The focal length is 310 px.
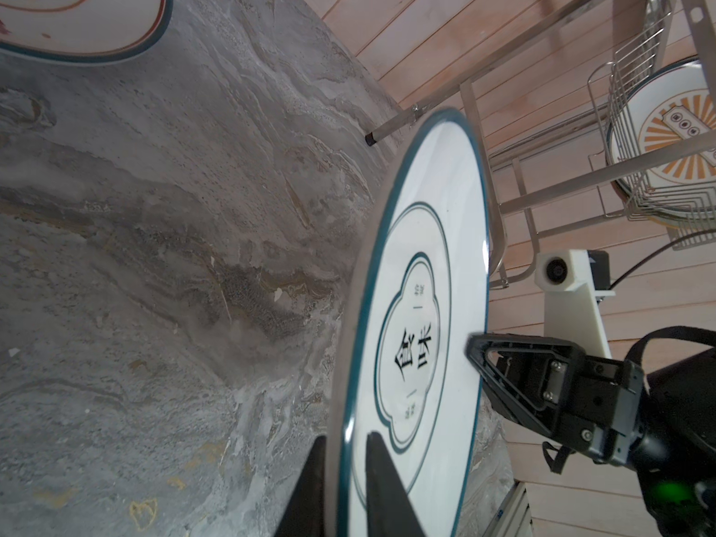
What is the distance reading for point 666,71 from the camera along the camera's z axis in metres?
0.408

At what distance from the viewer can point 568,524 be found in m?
0.661

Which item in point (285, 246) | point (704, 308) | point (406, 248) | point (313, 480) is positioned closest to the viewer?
point (313, 480)

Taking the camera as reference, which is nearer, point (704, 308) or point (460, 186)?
point (460, 186)

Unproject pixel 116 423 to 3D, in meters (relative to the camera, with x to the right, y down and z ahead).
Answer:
(-0.132, 0.079, 0.162)

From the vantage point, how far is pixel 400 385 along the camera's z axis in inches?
5.35

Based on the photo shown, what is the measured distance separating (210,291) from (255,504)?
5.69 inches

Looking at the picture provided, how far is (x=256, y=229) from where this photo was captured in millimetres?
264

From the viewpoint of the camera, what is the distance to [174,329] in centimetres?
19.5

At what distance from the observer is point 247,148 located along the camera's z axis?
276mm

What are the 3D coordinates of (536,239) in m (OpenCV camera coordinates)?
(0.339, -0.051, 0.594)

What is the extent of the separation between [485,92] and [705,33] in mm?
388

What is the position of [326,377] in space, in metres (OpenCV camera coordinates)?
(-0.031, 0.098, 0.291)

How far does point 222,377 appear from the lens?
213 mm

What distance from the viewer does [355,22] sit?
45.1 centimetres

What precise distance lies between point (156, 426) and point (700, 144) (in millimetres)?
444

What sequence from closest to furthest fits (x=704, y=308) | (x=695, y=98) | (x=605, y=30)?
(x=695, y=98) → (x=605, y=30) → (x=704, y=308)

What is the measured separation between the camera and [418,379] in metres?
0.155

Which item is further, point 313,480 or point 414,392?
point 414,392

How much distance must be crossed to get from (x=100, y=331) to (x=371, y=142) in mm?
392

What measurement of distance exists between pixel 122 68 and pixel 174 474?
0.249 m

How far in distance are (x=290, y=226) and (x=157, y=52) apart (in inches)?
6.18

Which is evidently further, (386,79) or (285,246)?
(386,79)
